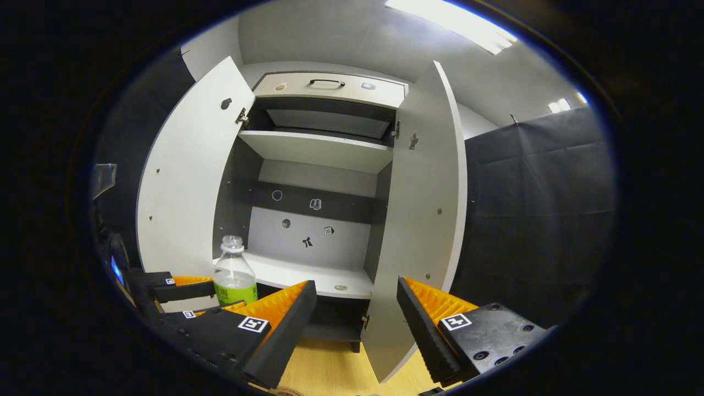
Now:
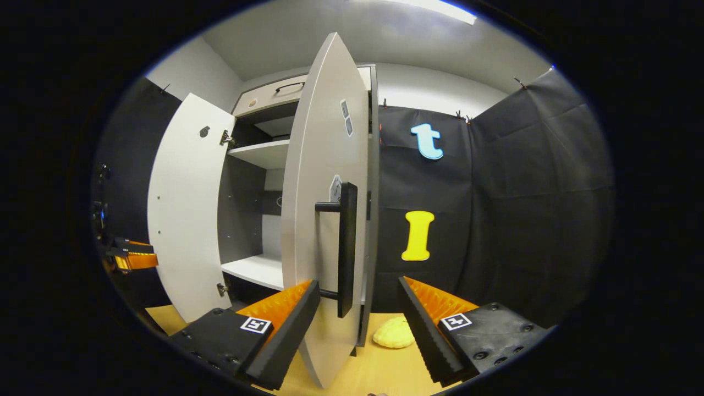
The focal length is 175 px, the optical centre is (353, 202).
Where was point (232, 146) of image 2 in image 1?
[244, 127]
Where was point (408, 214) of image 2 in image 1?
hidden
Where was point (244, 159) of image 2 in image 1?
[249, 144]
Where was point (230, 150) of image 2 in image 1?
[241, 131]
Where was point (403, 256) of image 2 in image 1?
hidden
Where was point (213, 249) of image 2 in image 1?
[207, 241]
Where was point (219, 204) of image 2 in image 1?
[218, 189]
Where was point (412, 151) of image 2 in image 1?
hidden
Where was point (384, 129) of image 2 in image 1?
hidden
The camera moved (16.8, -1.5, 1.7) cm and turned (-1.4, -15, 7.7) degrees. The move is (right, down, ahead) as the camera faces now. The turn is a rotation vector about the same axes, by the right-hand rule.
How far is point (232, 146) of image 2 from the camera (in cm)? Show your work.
Match in image 1: (244, 127)
Lens distortion: too large to triangulate
Depth ~ 47.3 cm
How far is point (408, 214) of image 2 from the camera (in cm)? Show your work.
Match in image 1: hidden, so can't triangulate
Depth ~ 89.5 cm
